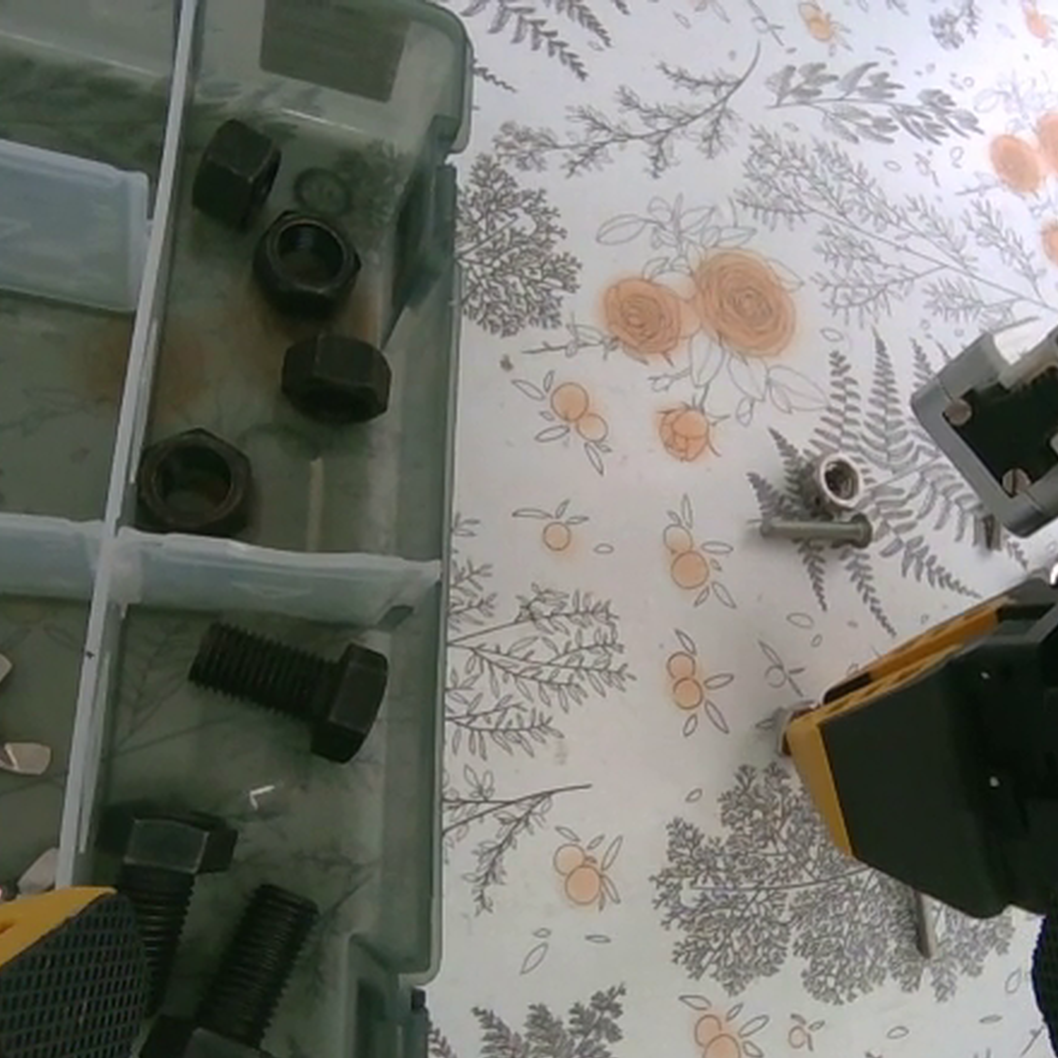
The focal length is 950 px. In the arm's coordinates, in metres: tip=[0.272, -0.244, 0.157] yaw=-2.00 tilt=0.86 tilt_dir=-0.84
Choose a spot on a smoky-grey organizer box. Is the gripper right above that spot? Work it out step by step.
Smoky-grey organizer box: pixel (441, 458)
Spot straight below the gripper: (329, 910)
Error right in the picture: about 0.009 m
Error up in the picture: about 0.095 m
Picture right, in the arm's axes = (cos(yaw), sin(yaw)) = (cos(-2.00), sin(-2.00)) = (-0.416, -0.909)
Picture up, in the arm's axes = (-sin(yaw), cos(yaw)) = (0.909, -0.416)
Move = error right * picture right + error up * picture up = 0.009 * (-0.416, -0.909) + 0.095 * (0.909, -0.416) = (0.083, -0.048) m
Goal = tip + move = (0.272, -0.244) + (0.083, -0.048) = (0.355, -0.292) m
Length of the move = sqrt(0.083^2 + (-0.048)^2) = 0.096 m
Lined up (within 0.02 m)? 0.096 >= 0.02, so no
